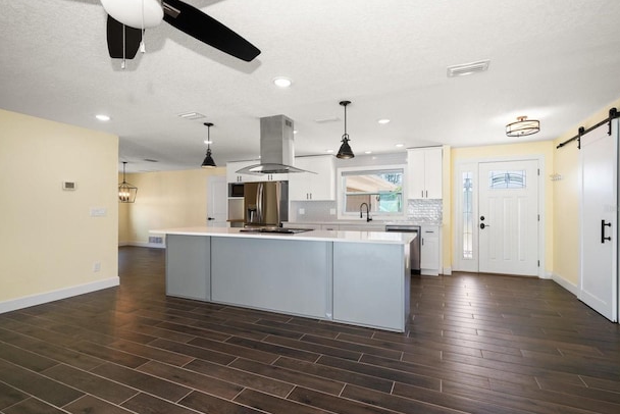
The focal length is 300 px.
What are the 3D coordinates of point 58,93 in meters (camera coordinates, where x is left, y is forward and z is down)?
(2.47, 3.00, -1.12)

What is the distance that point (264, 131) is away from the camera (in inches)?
148

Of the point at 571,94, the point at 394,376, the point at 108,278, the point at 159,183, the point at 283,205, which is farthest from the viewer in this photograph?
the point at 159,183

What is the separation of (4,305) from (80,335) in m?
1.53

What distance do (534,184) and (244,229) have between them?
4843 millimetres

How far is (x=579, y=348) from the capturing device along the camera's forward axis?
8.03 ft

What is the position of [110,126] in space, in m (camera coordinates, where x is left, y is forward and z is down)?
(2.76, 4.20, -1.11)

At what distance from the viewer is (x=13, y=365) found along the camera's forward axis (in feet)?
7.47

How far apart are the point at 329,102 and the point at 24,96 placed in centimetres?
307

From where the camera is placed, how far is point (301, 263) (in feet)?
10.6

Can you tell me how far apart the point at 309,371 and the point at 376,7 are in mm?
2385

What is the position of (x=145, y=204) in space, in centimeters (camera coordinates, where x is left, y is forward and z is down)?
(512, 942, -8)

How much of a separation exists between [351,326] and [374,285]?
491mm

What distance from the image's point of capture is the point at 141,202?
9.50 meters

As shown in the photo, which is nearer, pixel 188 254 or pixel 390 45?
pixel 390 45

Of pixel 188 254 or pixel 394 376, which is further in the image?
pixel 188 254

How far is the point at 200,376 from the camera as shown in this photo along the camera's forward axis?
2084 mm

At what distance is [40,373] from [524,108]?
16.6 feet

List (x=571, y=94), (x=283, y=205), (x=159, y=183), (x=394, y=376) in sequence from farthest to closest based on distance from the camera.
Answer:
(x=159, y=183) > (x=283, y=205) > (x=571, y=94) > (x=394, y=376)

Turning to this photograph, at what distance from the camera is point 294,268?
3.27 meters

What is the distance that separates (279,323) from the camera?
10.0 feet

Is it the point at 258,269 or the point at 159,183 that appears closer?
the point at 258,269

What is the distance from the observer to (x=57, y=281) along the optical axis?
397cm
